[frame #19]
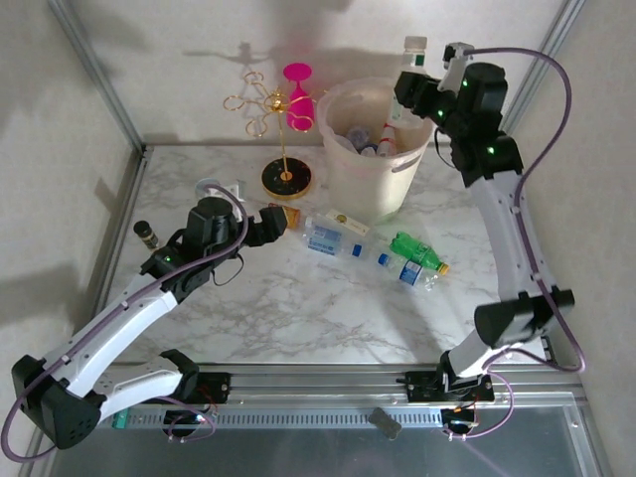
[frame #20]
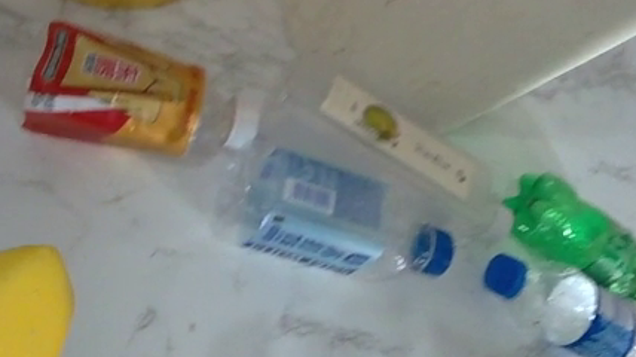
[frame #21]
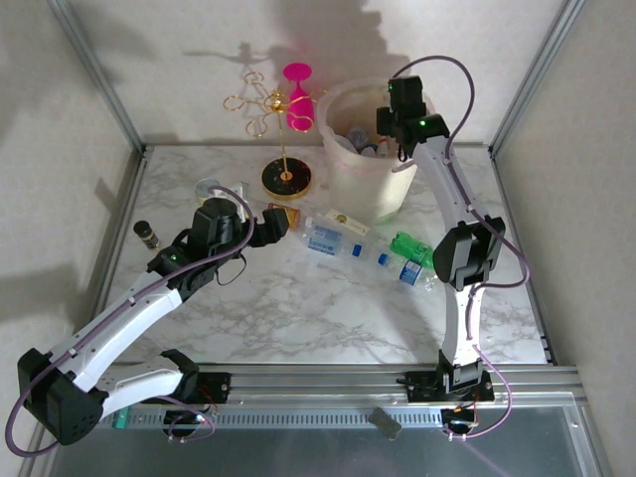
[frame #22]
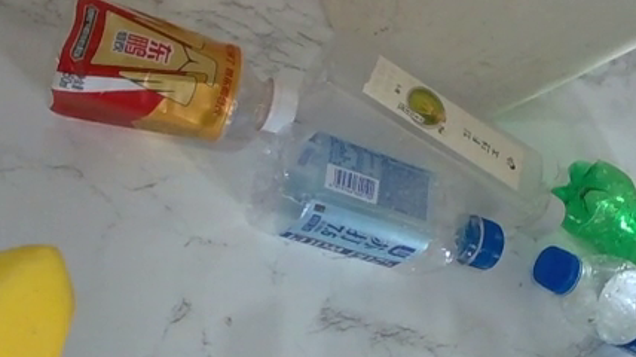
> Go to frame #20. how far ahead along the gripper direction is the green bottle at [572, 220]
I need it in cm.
About 28 centimeters
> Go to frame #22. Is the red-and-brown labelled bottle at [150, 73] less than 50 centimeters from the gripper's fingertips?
Yes
